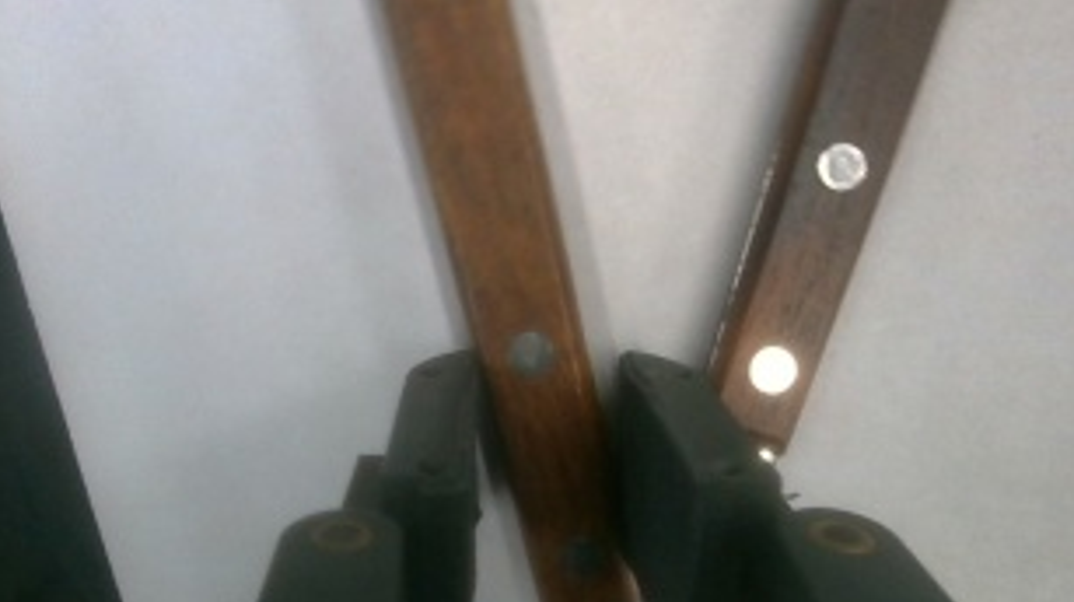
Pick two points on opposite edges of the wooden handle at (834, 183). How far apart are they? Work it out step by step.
Physical size ~ 1.4 cm
Edge pixels: (776, 163), (875, 198)
Apparent size = sqrt((875 - 776)**2 + (198 - 163)**2) = 105 px
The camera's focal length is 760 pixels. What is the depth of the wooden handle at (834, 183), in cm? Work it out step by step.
Depth = focal length * physical size / apparent size = 760 * 1.4 / 105 = 10.1 cm
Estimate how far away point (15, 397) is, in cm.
16.3
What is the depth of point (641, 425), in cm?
8.6
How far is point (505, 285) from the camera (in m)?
0.090
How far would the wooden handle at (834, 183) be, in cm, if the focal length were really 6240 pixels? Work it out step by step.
Depth = focal length * physical size / apparent size = 6240 * 1.4 / 105 = 83.2 cm
